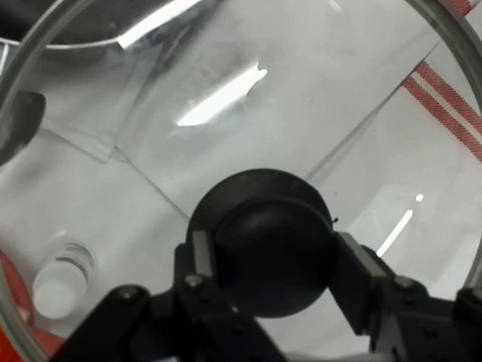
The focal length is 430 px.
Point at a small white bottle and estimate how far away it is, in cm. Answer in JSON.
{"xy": [66, 272], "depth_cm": 30.7}
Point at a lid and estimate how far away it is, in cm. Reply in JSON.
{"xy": [295, 86], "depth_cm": 33.8}
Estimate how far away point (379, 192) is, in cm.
36.1
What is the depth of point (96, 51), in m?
0.328
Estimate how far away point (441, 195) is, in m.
0.366
